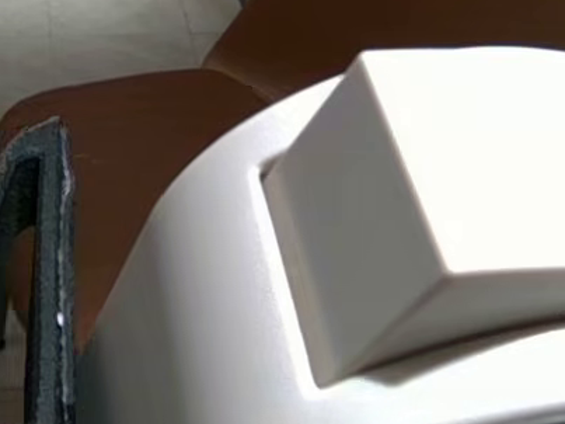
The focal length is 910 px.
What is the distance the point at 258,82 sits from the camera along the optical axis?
1.095 meters

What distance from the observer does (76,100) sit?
104.9cm

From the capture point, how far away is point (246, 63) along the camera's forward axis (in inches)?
44.02

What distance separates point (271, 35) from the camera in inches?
42.70
